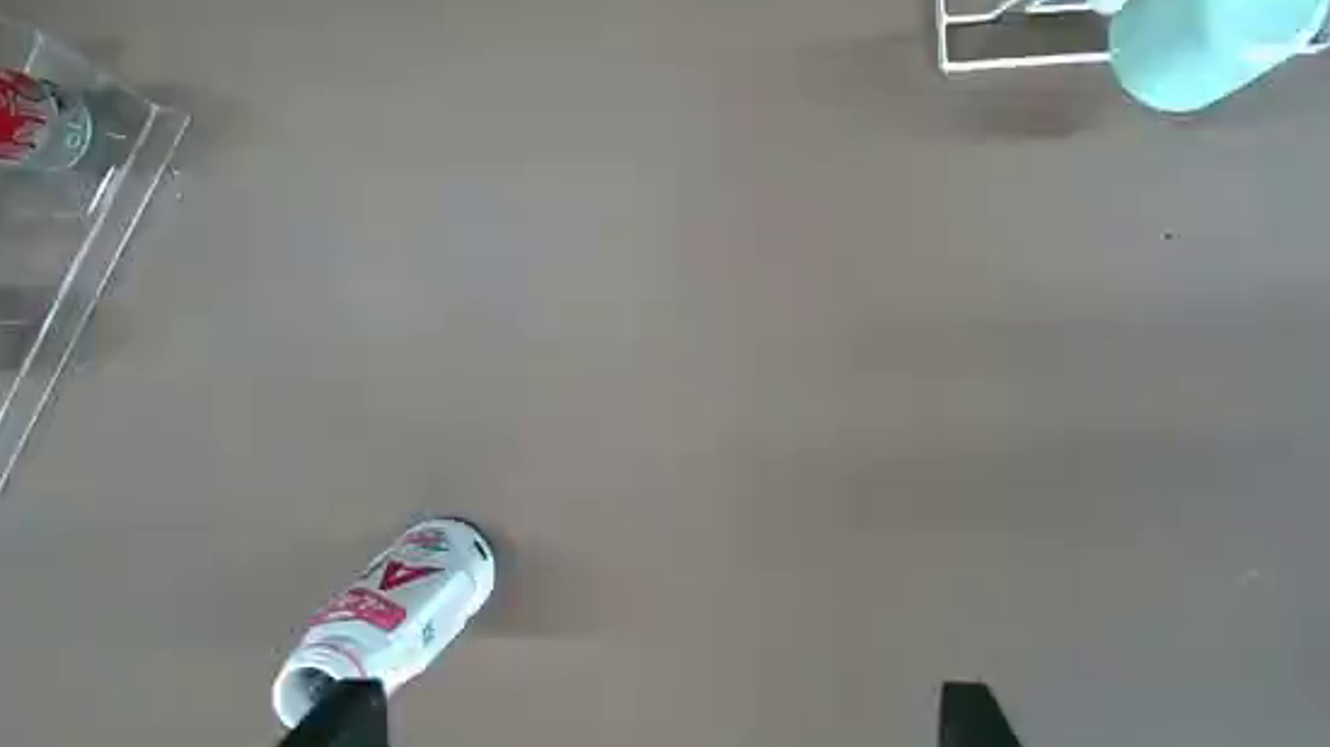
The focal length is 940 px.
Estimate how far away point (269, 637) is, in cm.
62.4
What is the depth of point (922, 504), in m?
0.60
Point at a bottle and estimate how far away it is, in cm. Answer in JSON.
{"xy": [421, 588], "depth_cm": 50.3}
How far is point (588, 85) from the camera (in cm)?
57.3
